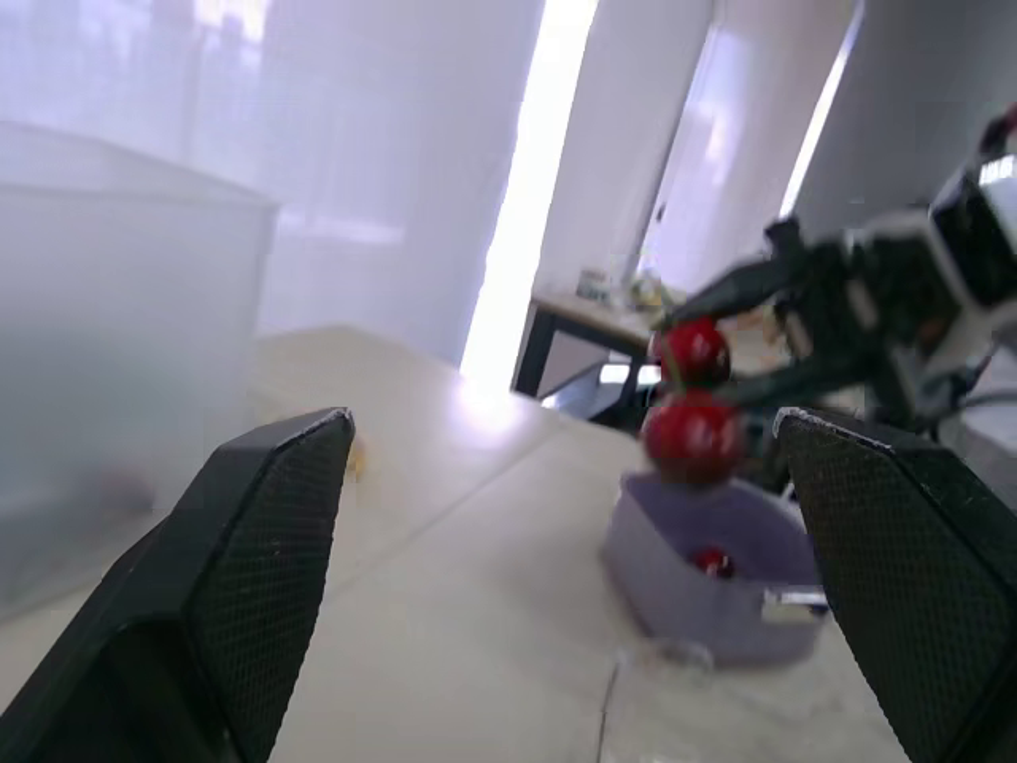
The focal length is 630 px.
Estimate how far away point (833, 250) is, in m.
0.242
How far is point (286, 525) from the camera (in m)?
0.073
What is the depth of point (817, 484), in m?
0.089
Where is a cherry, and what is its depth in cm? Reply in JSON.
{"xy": [701, 425], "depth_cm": 21.0}
